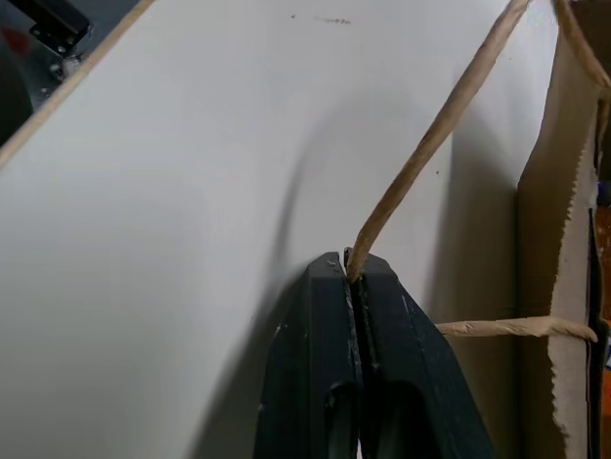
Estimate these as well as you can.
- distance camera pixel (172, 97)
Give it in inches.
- 3.2 inches
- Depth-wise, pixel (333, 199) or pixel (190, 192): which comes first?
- pixel (190, 192)
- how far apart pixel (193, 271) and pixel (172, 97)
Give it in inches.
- 1.4 inches
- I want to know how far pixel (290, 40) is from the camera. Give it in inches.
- 4.2 inches
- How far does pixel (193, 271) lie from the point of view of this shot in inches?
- 3.0 inches
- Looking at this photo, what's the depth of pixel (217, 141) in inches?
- 3.4 inches
